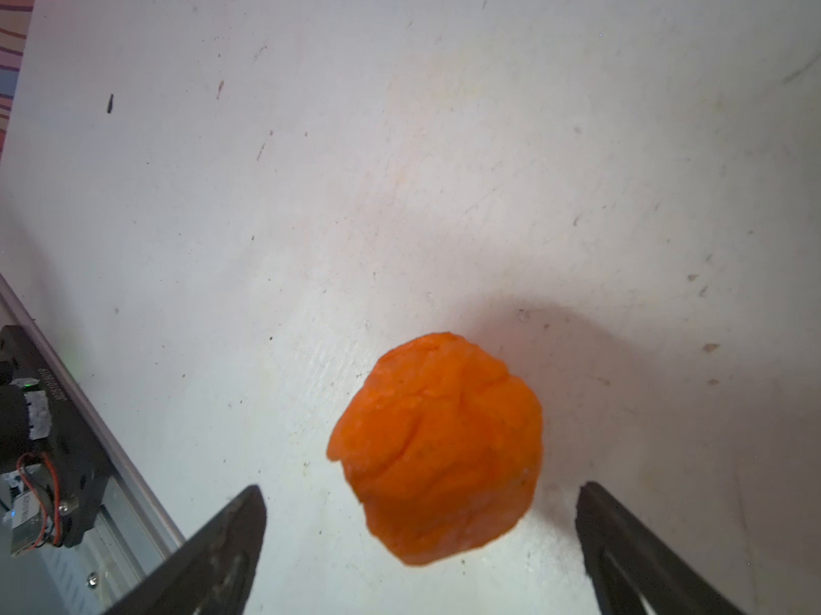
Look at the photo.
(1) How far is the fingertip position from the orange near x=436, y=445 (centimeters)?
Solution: 2.3 centimeters.
